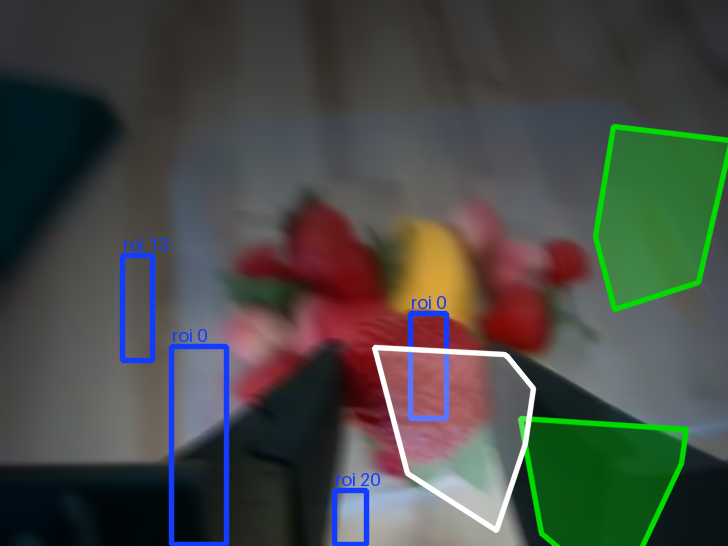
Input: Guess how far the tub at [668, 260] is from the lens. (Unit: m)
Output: 0.283 metres
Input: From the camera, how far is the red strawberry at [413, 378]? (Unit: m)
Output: 0.092 metres
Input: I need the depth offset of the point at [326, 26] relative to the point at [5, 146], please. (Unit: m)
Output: 0.085 metres
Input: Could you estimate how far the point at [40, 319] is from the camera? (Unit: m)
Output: 0.226 metres
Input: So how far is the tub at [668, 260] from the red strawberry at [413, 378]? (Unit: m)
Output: 0.256 metres
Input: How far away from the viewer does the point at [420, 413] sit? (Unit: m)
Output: 0.092 metres
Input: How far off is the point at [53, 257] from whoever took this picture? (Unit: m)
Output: 0.240 metres
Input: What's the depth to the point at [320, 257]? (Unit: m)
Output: 0.202 metres
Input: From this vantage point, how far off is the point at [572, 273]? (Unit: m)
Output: 0.246 metres
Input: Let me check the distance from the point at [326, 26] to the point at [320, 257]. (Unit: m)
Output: 0.211 metres
